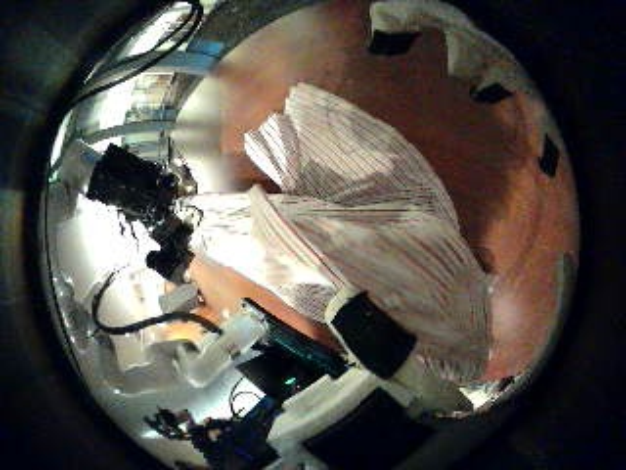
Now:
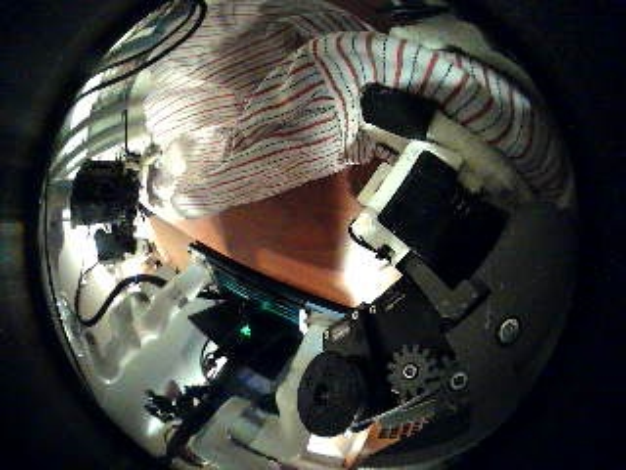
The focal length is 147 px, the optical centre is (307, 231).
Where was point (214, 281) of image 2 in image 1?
[266, 335]
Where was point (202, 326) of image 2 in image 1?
[248, 374]
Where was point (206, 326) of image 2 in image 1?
[252, 375]
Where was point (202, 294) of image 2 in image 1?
[253, 346]
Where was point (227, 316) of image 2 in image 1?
[274, 366]
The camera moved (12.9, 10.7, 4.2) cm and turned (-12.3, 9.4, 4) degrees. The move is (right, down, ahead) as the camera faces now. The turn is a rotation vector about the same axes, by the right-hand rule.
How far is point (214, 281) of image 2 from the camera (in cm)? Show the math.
Match in image 1: (266, 335)
Lens distortion: too large to triangulate
Depth by eye ≈ 45.0 cm
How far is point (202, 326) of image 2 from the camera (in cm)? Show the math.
Match in image 1: (248, 374)
Lens distortion: too large to triangulate
Depth by eye ≈ 36.4 cm
